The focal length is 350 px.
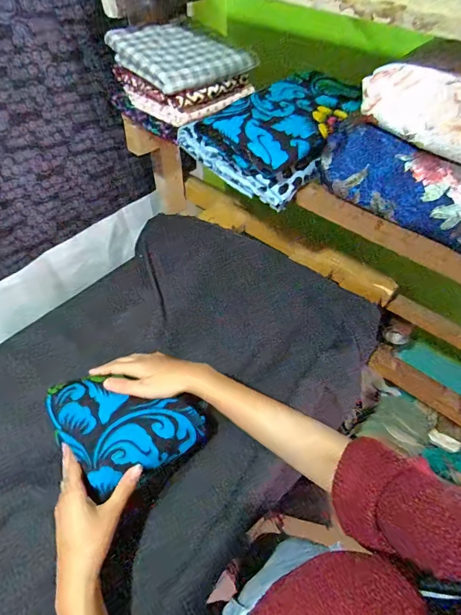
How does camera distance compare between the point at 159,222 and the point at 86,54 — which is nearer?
the point at 86,54

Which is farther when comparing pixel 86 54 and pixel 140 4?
pixel 86 54

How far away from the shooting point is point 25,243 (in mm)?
706

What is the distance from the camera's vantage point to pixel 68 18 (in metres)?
0.574

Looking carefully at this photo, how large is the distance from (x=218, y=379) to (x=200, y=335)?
0.498 ft

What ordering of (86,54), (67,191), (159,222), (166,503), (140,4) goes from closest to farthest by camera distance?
1. (166,503)
2. (140,4)
3. (86,54)
4. (67,191)
5. (159,222)

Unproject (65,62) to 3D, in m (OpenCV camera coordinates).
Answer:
(-0.284, -0.420, 0.606)

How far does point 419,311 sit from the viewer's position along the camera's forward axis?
2.189 ft

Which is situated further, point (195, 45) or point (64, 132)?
point (64, 132)

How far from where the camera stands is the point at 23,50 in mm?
553

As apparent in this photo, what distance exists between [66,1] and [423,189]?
616 millimetres

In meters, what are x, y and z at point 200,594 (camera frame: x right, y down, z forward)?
(-0.036, 0.345, 0.424)

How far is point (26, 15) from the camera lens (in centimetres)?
53.2

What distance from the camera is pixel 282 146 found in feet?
1.587

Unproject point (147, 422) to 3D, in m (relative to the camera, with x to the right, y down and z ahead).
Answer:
(-0.105, 0.145, 0.445)

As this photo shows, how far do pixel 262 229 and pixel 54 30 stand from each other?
19.58 inches

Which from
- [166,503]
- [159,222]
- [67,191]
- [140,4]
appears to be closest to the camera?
[166,503]

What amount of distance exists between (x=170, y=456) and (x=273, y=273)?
0.370 m

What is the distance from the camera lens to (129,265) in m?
0.693

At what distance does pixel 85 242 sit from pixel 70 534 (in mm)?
642

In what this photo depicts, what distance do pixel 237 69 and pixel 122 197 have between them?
1.305ft

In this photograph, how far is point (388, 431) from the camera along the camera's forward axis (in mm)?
707

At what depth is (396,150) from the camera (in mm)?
422
